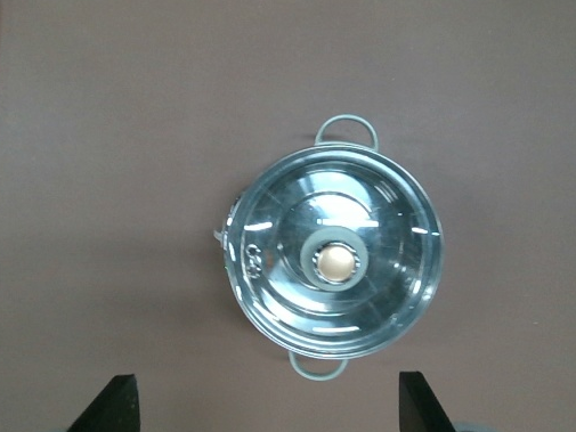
Prompt: Can you tell if pixel column 499, row 8 is more than 31 cm away from the camera?
Response: yes

Prompt: Pixel column 58, row 234 — depth (centimetres)?
Response: About 63.6 cm.

Prompt: i need the depth for pixel column 270, row 254
In centimetres, please.
Response: About 57.0 cm.

Prompt: How far is pixel column 456, row 143 from where the picture was taken (centimetres)?
Response: Maybe 60.1 cm.

Prompt: In this image, is pixel column 233, row 385 over 100 cm away from the camera?
Response: no

Prompt: Is pixel column 288, row 50 less than 40 cm out from the lens?
Response: no

Prompt: What is the direct line distance between pixel column 456, row 143 and pixel column 511, row 287 (centimetres)?
Response: ~21.9 cm

